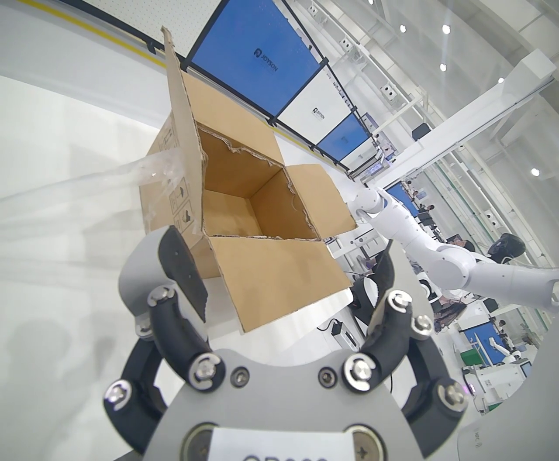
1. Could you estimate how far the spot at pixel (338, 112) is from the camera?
3.66 meters
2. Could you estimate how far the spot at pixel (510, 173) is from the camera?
5.07 meters
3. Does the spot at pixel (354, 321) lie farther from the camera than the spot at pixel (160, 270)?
yes
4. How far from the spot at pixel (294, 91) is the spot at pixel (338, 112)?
1.12 meters
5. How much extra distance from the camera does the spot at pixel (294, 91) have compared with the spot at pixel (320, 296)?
2.57 meters
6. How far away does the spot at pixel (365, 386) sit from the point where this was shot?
0.06 meters
